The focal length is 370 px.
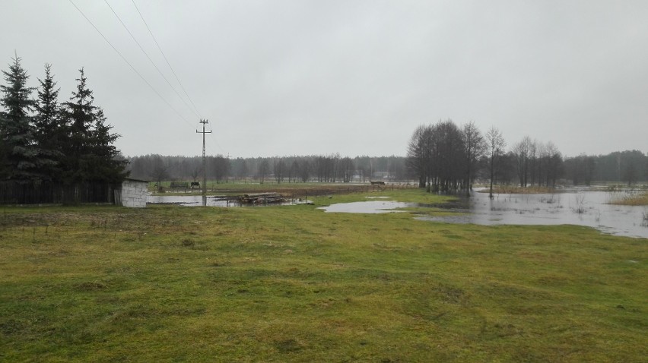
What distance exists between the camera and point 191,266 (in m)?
9.87

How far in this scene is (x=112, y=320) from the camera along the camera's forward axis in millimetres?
5781

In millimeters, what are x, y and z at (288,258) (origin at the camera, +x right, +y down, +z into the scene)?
(-1080, 2357, 11430)

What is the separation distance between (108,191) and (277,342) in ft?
90.7

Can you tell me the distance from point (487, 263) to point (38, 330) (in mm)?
11825

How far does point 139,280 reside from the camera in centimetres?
815

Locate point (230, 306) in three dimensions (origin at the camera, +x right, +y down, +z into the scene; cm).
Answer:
(-166, 223, 666)

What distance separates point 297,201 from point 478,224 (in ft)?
78.9

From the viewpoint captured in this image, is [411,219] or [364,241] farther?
[411,219]

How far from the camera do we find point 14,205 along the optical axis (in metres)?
24.5

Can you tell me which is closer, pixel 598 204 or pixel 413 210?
pixel 413 210

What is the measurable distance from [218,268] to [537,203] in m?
52.9

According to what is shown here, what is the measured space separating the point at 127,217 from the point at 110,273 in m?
13.0

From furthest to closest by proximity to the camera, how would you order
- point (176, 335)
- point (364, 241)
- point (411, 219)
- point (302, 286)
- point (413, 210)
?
point (413, 210)
point (411, 219)
point (364, 241)
point (302, 286)
point (176, 335)

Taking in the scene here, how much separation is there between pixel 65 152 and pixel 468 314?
100.0 feet

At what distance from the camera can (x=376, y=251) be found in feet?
44.4

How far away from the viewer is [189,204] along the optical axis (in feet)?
133

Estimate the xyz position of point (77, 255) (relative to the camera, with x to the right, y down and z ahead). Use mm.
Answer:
(-7015, 2114, 10672)

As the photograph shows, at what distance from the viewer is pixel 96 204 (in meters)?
27.5

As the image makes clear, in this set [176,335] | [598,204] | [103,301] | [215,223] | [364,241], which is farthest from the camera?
[598,204]

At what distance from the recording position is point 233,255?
11.5 metres

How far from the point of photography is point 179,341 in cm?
516

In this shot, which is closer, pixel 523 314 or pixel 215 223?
pixel 523 314
